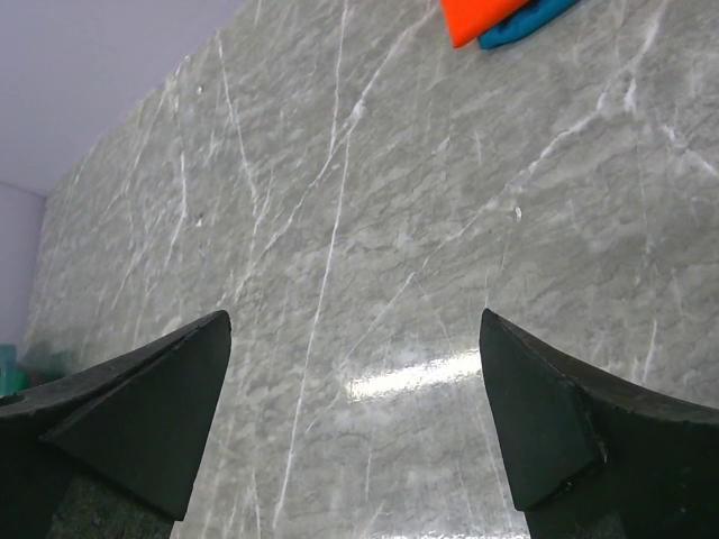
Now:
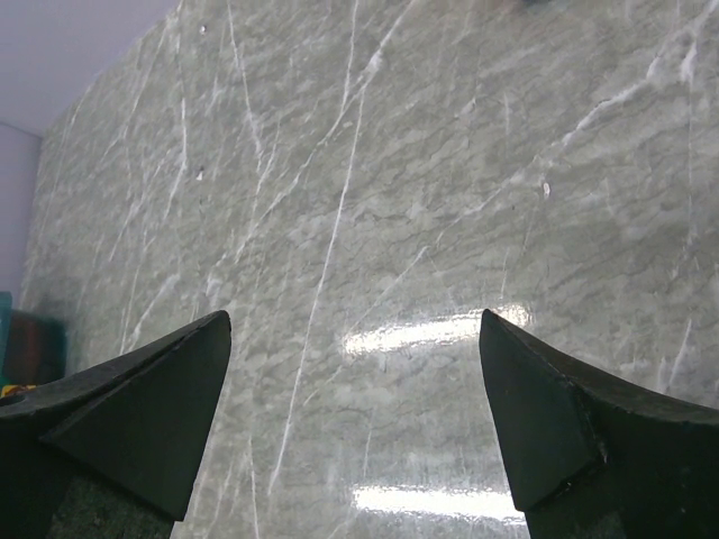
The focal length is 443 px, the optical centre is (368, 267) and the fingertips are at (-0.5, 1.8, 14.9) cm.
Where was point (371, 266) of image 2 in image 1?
[363, 295]
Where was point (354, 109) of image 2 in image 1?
[341, 152]
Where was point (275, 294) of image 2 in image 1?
[274, 329]
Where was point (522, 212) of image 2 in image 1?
[499, 235]
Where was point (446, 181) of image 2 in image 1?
[428, 212]
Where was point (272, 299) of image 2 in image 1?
[271, 333]
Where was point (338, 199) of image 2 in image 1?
[330, 235]
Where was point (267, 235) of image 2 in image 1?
[265, 273]
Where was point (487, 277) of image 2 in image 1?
[470, 297]
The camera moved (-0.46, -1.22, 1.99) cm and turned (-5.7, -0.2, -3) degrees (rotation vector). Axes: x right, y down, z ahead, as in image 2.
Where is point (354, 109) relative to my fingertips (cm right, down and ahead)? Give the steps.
In image 1: (341, 152)
Lens distortion: small
Corrected for the turn = (341, 152) rotated by (5.7, 0.2, 3) degrees = (349, 102)
Shift in y = 102 - 109 = -7 px, too small to triangulate
Estimated depth ~ 36.1 cm
Right of the camera = (x - centre x) * depth / focal length = (354 - 368) * 36.1 / 443 = -1.1 cm
Down from the camera = (y - centre y) * depth / focal length = (109 - 267) * 36.1 / 443 = -12.9 cm
Offset = (right, down, depth) - fingertips = (-1.1, -12.9, 36.1) - (-0.5, 1.8, 14.9) = (-0.6, -14.7, 21.2) cm
Would the fingertips close on that exact spot? no
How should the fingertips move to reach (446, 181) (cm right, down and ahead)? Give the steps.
In image 1: (428, 212)
Lens distortion: small
Corrected for the turn = (428, 212) rotated by (5.7, 0.2, 3) degrees = (435, 170)
Shift in x = 435 - 446 = -11 px
Pixels from centre = 435 - 368 = 67 px
Depth = (focal length * move right - pixels from centre * move ahead) / shift = (443 * (-0.46) - 67 * 1.99) / (-11) = (-203.78 - 133.33) / (-11) = -337.11 / (-11) = 30.6 cm
Right of the camera = (x - centre x) * depth / focal length = (446 - 368) * 30.6 / 443 = 5.4 cm
Down from the camera = (y - centre y) * depth / focal length = (181 - 267) * 30.6 / 443 = -5.9 cm
Offset = (right, down, depth) - fingertips = (5.4, -5.9, 30.6) - (-0.5, 1.8, 14.9) = (5.9, -7.7, 15.7) cm
Would the fingertips close on that exact spot? no
